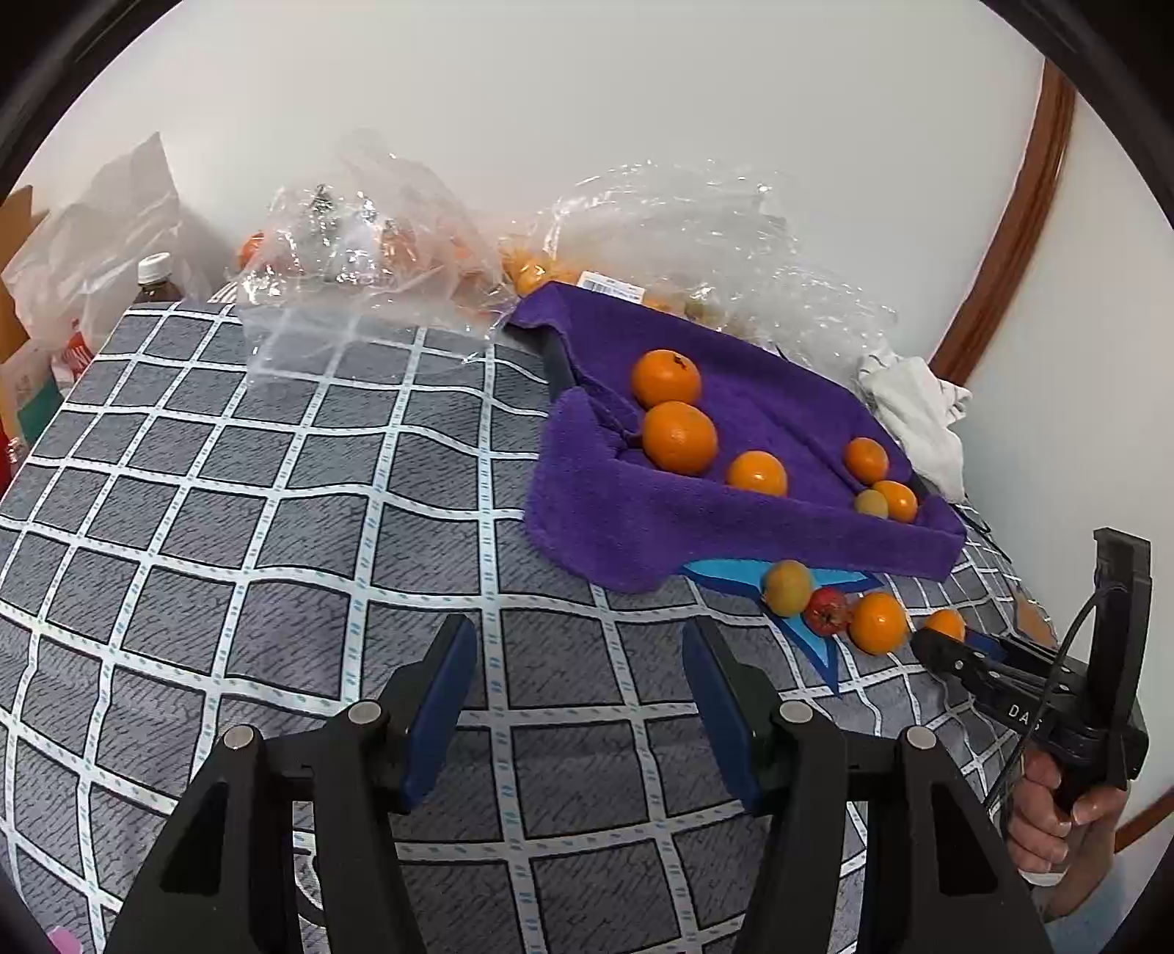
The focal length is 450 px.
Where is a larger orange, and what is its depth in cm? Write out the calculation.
Position in the image: (679, 435)
Opposite edges: (643, 430), (717, 445)
Size in the image = √((717 − 643)² + (445 − 430)²) = 76 px
Physical size ≈ 3.8 cm
Distance from the camera = focal length × physical size ÷ size in the image = 450 × 3.8 ÷ 76 = 22.5 cm
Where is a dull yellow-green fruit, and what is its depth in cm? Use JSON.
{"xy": [789, 584], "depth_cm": 18.3}
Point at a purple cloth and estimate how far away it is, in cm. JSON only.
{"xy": [621, 521], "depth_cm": 16.2}
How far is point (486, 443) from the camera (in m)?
0.202
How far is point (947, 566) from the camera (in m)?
0.265
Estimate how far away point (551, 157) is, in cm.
34.2
